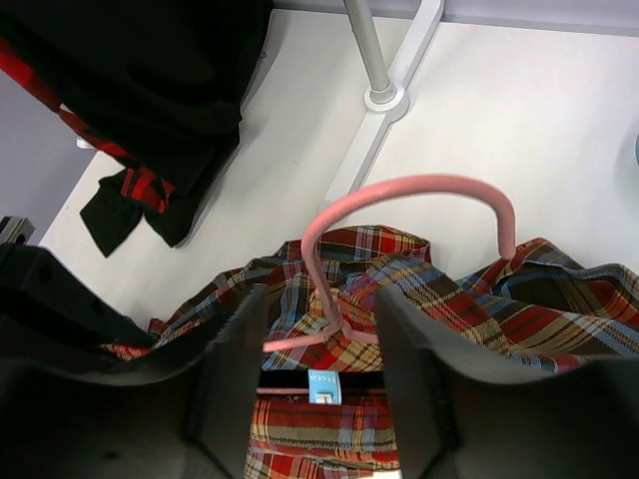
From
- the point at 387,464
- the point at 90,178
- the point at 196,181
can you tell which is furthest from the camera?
the point at 90,178

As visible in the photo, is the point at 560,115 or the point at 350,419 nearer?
the point at 350,419

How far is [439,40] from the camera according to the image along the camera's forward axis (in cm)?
55.5

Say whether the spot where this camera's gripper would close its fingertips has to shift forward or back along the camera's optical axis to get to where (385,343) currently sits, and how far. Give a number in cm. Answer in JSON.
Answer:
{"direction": "back", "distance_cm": 2.5}

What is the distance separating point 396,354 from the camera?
0.107 meters

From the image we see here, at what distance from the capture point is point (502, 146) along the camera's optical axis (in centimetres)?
46.9

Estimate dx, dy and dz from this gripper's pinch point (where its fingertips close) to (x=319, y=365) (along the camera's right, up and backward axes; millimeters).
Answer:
(-1, -53, -83)

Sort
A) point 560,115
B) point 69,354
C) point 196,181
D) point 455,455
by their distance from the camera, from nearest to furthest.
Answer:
point 455,455
point 69,354
point 560,115
point 196,181

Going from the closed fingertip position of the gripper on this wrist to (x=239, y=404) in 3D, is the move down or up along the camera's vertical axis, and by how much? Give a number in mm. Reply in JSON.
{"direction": "down", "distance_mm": 23}

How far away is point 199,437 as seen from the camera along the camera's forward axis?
0.234 feet

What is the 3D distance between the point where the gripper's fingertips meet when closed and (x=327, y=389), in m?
0.114

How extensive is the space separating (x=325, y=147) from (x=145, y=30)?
0.256m

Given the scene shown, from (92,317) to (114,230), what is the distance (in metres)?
0.493

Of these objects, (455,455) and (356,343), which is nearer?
(455,455)

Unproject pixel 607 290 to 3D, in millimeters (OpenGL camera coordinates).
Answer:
(238, -39, -324)

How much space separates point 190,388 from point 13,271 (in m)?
0.140

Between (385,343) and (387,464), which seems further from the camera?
(387,464)

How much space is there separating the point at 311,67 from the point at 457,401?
634 mm

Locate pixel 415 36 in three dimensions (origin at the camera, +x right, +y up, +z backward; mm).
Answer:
(130, 291, -545)

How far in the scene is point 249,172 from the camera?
58.1 cm

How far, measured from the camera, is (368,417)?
0.227 meters

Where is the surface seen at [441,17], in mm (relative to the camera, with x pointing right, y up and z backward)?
(175, 335, -572)

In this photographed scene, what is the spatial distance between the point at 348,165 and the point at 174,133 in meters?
0.217

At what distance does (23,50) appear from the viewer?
0.308 m

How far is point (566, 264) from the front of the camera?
1.156 ft

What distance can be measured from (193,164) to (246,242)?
0.125 meters

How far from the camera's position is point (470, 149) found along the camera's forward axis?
0.481 metres
